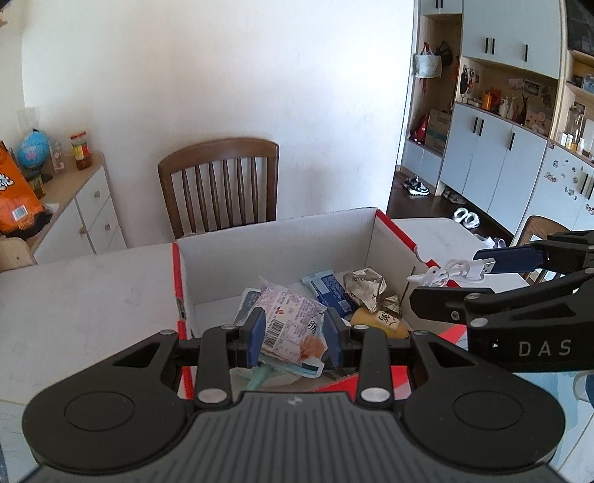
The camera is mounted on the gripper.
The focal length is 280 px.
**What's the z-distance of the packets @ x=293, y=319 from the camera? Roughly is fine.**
The depth at the packets @ x=293, y=319 is 259 mm.

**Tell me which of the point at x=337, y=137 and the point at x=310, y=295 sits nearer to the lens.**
For the point at x=337, y=137 versus the point at x=310, y=295, closer to the camera is the point at x=310, y=295.

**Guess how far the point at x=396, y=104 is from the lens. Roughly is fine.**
The point at x=396, y=104 lies at roughly 1070 mm from the camera.

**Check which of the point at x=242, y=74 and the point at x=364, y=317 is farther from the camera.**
As for the point at x=242, y=74 and the point at x=364, y=317, the farther away is the point at x=242, y=74.

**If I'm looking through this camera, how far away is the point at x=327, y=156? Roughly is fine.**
The range from the camera to the point at x=327, y=156 is 1148 mm.

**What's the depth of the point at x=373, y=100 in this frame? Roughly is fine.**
The point at x=373, y=100 lies at roughly 1040 mm from the camera.

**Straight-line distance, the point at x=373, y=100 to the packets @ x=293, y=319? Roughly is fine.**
The 3D distance between the point at x=373, y=100 and the packets @ x=293, y=319 comes to 1101 mm.

